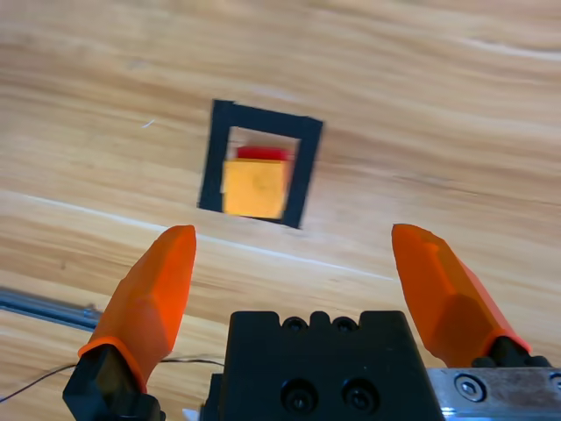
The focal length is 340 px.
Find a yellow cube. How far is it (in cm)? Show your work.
Pixel: (254, 188)
Edges: (223, 186), (285, 190)
Size in the image = √((285 - 223)² + (190 - 186)²) = 62 px
Physical size ≈ 4.5 cm
Depth = focal length · physical size / size in the image = 340 · 4.5 / 62 = 24.7 cm
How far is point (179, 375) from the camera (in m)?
0.386
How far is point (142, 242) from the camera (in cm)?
35.1
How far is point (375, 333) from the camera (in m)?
0.078
